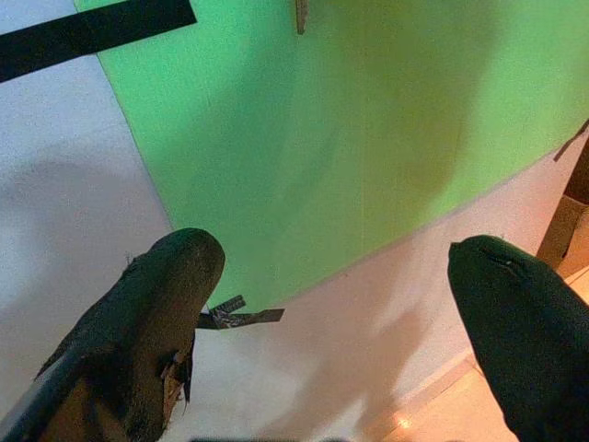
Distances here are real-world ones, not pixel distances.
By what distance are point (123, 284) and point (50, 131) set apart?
0.16m

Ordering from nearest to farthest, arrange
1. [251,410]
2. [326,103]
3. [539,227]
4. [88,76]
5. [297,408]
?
[88,76] < [326,103] < [251,410] < [297,408] < [539,227]

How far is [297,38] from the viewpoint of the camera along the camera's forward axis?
0.23m

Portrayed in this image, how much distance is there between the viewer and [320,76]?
255 millimetres

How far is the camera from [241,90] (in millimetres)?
232

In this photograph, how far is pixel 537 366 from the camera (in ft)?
0.22

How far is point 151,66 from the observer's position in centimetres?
19.9

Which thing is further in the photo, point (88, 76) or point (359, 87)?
point (359, 87)

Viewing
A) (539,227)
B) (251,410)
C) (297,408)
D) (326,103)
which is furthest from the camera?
(539,227)

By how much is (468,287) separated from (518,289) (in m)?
0.02

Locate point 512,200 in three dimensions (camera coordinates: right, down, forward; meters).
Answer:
(0.307, -0.029, 0.536)

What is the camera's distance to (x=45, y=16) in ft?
0.55

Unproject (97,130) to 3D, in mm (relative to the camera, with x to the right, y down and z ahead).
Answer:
(-109, -49, 202)

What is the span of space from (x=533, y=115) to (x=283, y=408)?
1.585 ft

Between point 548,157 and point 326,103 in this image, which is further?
point 548,157

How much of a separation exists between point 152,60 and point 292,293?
0.24 meters

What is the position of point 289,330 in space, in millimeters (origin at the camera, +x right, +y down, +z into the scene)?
(-9, 118, 405)

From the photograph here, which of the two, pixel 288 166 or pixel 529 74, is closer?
pixel 288 166

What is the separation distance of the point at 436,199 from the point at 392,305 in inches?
6.45

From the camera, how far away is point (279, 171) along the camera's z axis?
280 millimetres

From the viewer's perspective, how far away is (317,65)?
9.81 inches

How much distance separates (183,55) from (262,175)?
0.10 m

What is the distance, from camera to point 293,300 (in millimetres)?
377
